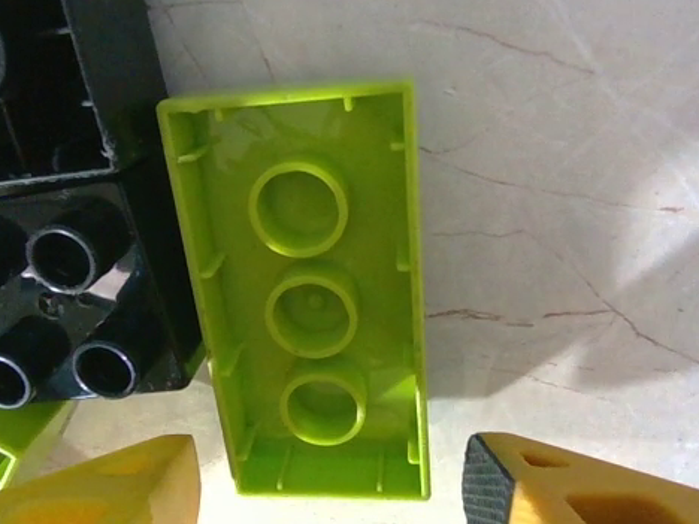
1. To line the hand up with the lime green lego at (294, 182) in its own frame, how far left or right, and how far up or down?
To center the lime green lego at (294, 182) on the tool axis, the gripper moves 5 millimeters left and 45 millimeters up.
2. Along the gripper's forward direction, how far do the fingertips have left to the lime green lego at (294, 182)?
The approach depth from the fingertips to the lime green lego at (294, 182) is about 6 millimeters.
